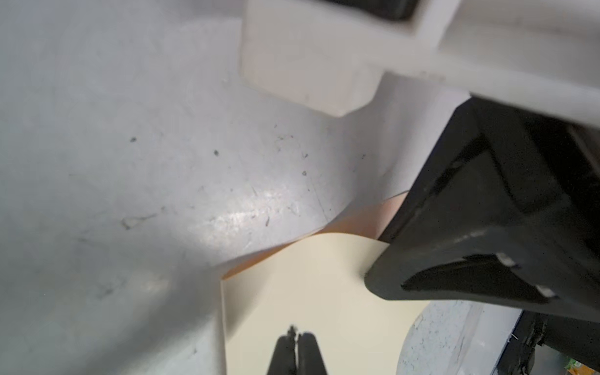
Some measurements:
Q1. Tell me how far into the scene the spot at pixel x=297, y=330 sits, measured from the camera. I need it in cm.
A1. 13.6

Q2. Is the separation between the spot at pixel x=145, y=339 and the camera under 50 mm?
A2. No.

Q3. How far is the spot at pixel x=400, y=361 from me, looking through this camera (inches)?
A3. 8.3

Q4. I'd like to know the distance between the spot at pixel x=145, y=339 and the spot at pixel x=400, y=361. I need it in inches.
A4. 6.6

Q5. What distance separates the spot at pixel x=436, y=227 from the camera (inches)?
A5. 4.4

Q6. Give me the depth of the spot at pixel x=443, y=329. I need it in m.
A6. 0.251

